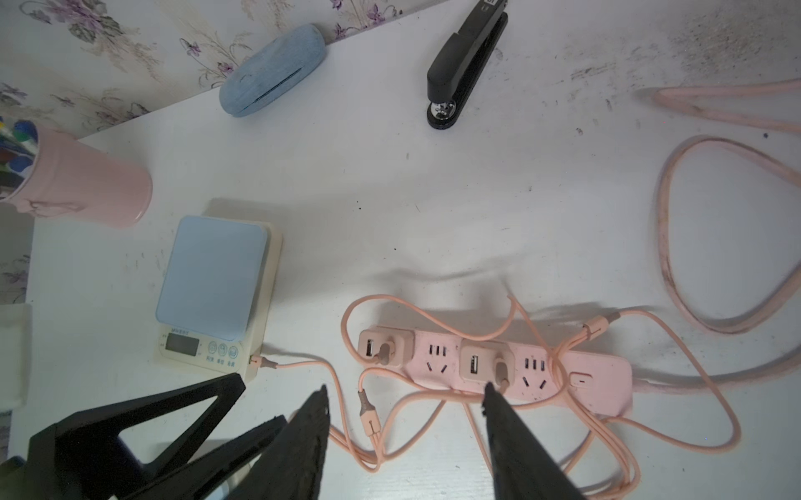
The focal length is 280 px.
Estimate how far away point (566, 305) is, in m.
0.272
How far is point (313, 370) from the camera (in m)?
0.314
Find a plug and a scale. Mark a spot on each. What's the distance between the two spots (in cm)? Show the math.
Plug: pixel (388, 344), depth ~ 22.6 cm
Scale: pixel (212, 308), depth ~ 31.9 cm
Gap across the image ~ 20.5 cm
Depth gap = 31.9 - 22.6 = 9.3 cm
Total distance = sqrt(gap across the image**2 + depth gap**2) = sqrt(20.5**2 + 9.3**2) = 22.5 cm
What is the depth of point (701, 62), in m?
0.287
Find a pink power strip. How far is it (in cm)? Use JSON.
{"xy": [599, 373], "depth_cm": 23.5}
